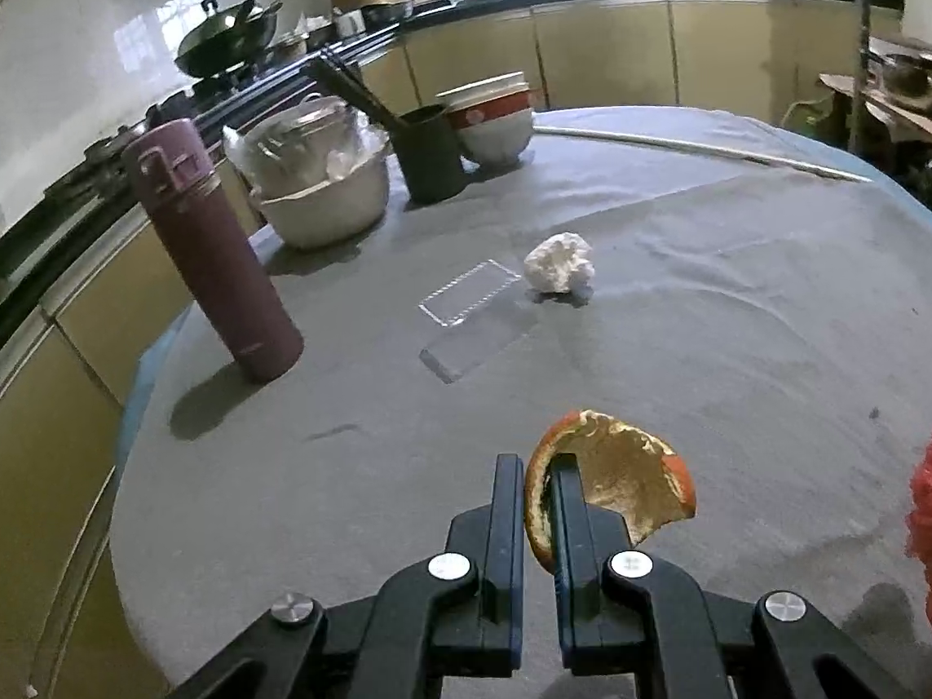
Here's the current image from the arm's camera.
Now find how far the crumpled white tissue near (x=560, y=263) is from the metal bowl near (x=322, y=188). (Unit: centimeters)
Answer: 27.3
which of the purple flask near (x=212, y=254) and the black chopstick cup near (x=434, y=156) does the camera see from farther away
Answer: black chopstick cup
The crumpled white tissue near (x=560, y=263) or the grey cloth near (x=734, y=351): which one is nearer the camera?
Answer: grey cloth
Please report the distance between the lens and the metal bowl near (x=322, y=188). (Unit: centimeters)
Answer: 47.3
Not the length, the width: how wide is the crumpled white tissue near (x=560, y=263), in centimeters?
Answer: 5.3
